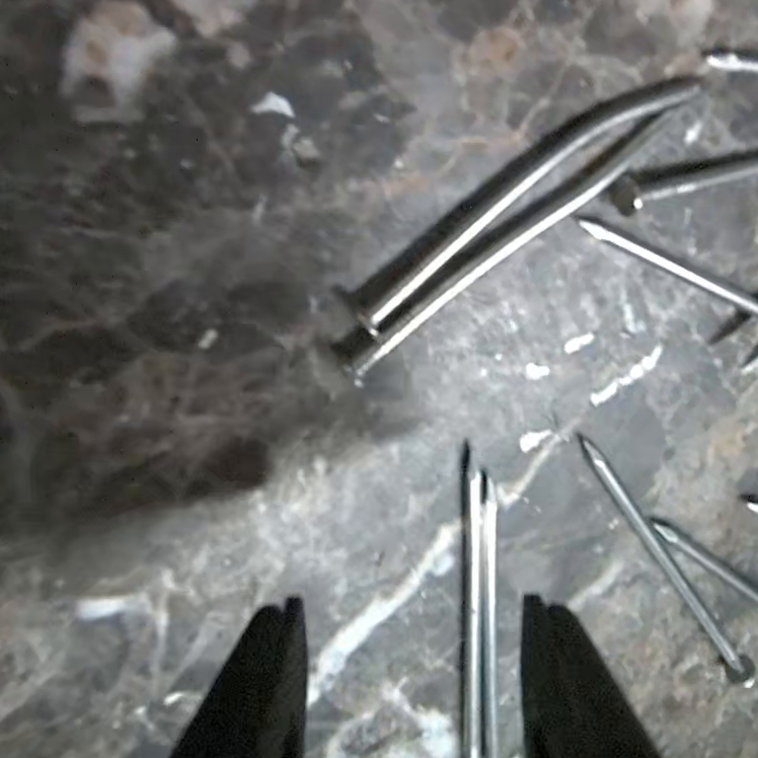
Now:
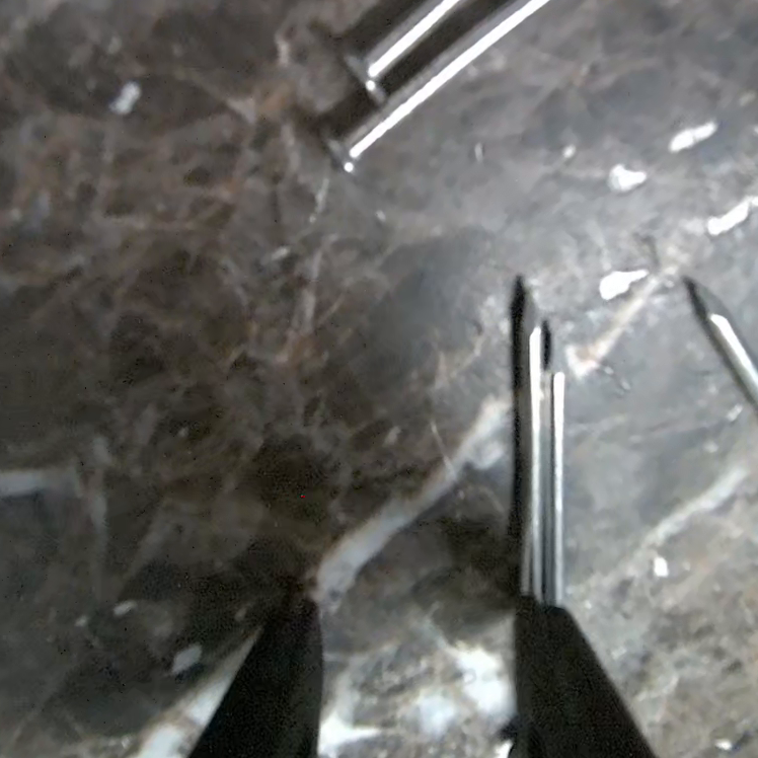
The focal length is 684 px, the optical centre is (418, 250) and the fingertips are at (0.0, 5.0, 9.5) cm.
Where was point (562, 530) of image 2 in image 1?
[495, 615]
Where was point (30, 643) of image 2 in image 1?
[100, 731]
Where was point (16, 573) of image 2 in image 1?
[97, 675]
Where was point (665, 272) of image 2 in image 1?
[563, 431]
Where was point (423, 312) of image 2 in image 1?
[400, 468]
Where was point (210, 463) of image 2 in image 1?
[245, 583]
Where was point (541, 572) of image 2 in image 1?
[480, 644]
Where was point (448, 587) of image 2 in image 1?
[413, 665]
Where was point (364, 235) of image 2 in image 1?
[361, 419]
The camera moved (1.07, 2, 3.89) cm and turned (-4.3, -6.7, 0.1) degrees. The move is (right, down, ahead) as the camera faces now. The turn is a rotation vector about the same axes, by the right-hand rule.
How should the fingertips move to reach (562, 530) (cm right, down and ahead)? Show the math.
Match in image 1: (495, 615)
Lens distortion: small, but non-square pixels can throw off triangulation
Depth ~ 9.8 cm
Right of the camera ~ 2.1 cm
Down from the camera ~ 3.8 cm
From the fingertips = (right, down, depth) - fingertips = (2.1, 3.8, 9.8) - (0.0, 5.0, 9.5) = (2.1, -1.2, 0.3) cm
Would the fingertips close on that exact spot? maybe
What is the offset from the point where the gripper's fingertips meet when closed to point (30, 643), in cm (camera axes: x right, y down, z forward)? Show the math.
Match in image 1: (100, 731)
Lens distortion: small
With the camera's turn undone = (100, 731) rotated by (4.3, 6.7, -0.1) degrees = (205, 640)
Shift in x = 205 - 30 = 175 px
Pixels from centre = 205 - 418 = -213 px
Depth = (focal length * move right - pixels from centre * move ahead) / shift = (684 * 1.07 - (-213) * 3.89) / 175 = (731.88 - (-828.57)) / 175 = 1560.45 / 175 = 8.9 cm
Right of the camera ~ -5.0 cm
Down from the camera ~ 4.8 cm
From the fingertips = (right, down, depth) - fingertips = (-5.0, 4.8, 8.9) - (0.0, 5.0, 9.5) = (-5.0, -0.2, -0.6) cm
Would the fingertips close on that exact spot? no
